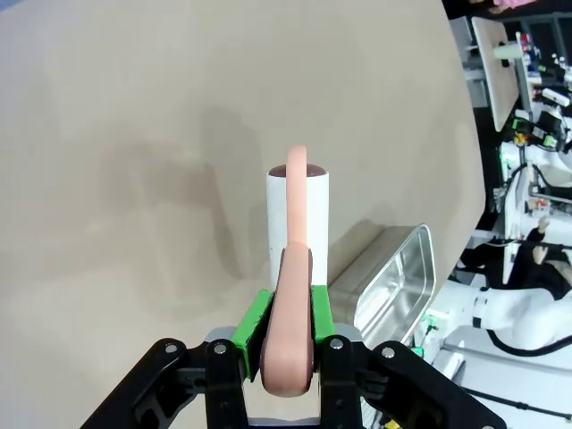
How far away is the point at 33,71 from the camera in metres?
0.16

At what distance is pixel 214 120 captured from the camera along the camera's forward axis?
0.26m

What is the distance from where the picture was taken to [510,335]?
2.096 feet

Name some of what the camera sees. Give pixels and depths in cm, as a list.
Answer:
- steel pan (393, 277): 45.5 cm

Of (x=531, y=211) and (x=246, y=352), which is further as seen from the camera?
(x=531, y=211)

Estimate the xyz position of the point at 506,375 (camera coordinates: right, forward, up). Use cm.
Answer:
(135.7, 149.4, -95.6)

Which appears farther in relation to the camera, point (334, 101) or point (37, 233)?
point (334, 101)

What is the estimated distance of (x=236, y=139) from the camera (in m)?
0.27

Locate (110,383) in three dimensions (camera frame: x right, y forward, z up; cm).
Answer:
(-13.6, 20.6, -12.8)

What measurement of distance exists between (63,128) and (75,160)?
24 mm

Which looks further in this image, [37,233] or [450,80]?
[450,80]

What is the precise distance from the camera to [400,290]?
0.46 meters

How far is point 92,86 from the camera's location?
188 mm

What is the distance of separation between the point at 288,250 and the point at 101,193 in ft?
0.45

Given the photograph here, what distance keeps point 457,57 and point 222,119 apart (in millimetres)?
671

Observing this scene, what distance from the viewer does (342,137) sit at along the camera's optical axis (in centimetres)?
36.1

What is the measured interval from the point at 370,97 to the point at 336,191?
14.3cm

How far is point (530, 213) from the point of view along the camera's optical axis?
2084 mm
